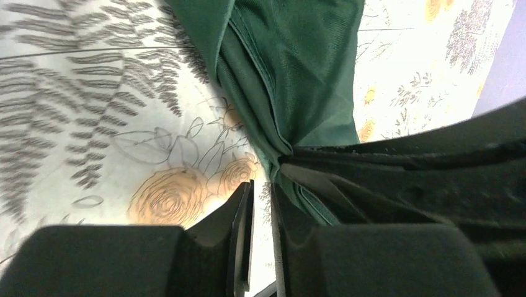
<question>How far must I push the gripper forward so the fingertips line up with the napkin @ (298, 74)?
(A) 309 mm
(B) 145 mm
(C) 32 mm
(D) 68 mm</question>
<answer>C</answer>
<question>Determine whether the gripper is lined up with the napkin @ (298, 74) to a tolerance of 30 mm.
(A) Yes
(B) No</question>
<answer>B</answer>
